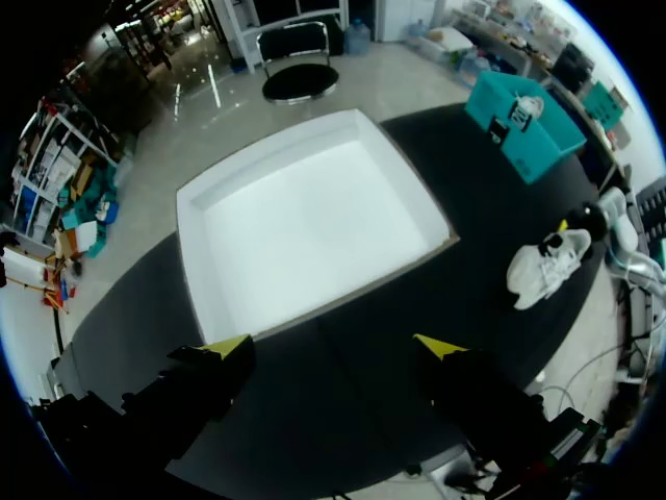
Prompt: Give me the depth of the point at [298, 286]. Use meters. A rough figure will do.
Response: 0.36 m

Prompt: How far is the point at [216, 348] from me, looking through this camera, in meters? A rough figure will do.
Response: 0.08 m

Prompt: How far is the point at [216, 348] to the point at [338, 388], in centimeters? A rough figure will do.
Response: 31 cm

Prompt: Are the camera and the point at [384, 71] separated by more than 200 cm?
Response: No

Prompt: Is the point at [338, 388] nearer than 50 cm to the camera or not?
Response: Yes

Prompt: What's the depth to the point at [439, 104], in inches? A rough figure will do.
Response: 29 in

